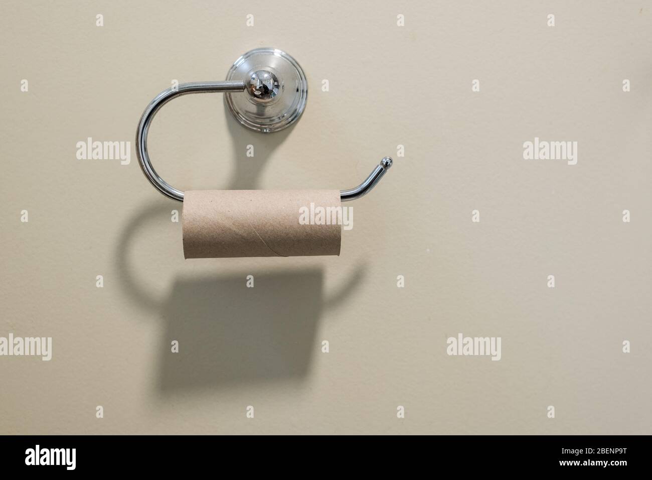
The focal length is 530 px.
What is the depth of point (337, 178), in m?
0.39
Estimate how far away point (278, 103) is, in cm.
37.6
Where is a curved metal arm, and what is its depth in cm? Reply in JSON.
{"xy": [217, 89], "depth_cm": 33.7}
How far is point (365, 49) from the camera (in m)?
0.39
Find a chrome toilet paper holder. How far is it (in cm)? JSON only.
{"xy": [253, 106], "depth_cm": 37.6}
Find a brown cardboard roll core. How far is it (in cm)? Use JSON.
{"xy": [261, 223], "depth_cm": 32.9}
